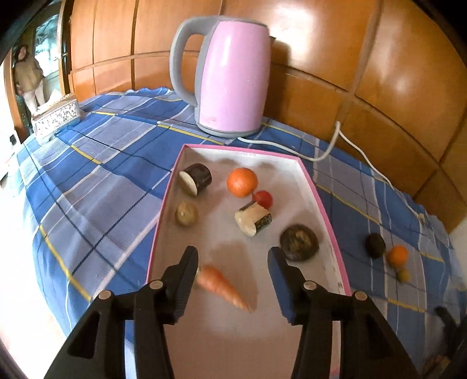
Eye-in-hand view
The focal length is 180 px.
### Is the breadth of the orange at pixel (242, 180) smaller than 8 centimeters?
Yes

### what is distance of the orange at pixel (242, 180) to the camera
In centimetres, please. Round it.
~22 centimeters

